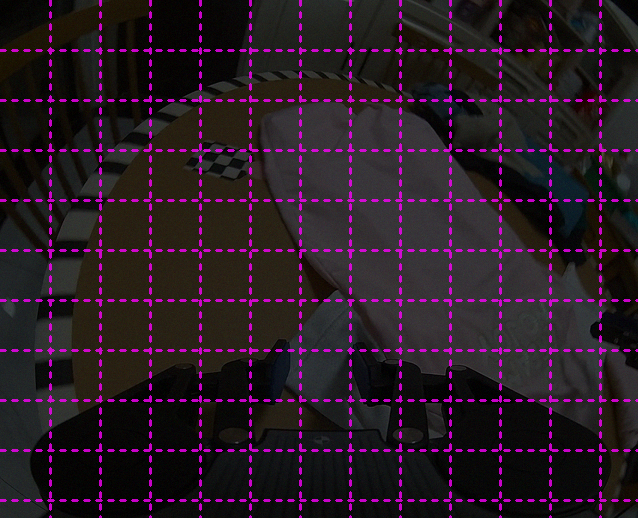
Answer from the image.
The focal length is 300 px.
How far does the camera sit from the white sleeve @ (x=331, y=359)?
Around 0.171 meters.
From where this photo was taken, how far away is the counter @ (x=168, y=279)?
Around 0.182 meters.
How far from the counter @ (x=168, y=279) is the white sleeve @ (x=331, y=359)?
Around 0.119 meters.
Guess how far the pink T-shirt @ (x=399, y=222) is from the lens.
Around 0.274 meters.
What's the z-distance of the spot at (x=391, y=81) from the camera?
Around 0.920 meters.
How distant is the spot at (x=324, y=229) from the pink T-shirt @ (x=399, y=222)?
Around 0.077 meters.
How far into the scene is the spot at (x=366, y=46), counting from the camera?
Around 0.880 meters.
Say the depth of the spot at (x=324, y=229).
Around 0.246 meters.
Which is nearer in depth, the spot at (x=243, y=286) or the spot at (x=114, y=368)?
The spot at (x=114, y=368).
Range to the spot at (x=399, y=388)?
Around 0.081 meters.
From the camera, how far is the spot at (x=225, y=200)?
Around 0.232 meters.
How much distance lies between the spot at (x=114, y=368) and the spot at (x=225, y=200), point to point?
Around 0.156 meters.
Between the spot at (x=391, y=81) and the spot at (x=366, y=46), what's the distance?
Around 0.181 meters.
